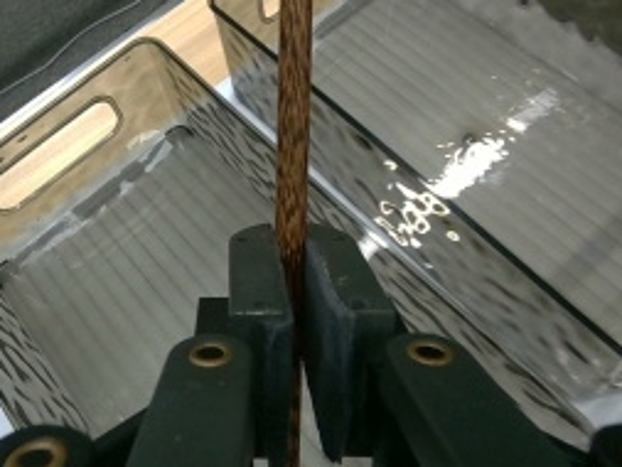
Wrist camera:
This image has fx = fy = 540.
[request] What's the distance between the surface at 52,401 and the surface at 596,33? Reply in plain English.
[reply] I get 13.4 inches.
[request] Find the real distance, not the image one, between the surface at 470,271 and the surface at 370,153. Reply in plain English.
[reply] Estimated: 2.7 inches.
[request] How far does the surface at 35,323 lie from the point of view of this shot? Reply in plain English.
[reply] Estimated at 11.0 inches.
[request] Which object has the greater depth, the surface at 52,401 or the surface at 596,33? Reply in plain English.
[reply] That would be the surface at 596,33.
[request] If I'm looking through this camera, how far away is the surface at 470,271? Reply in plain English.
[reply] 9.7 inches from the camera.
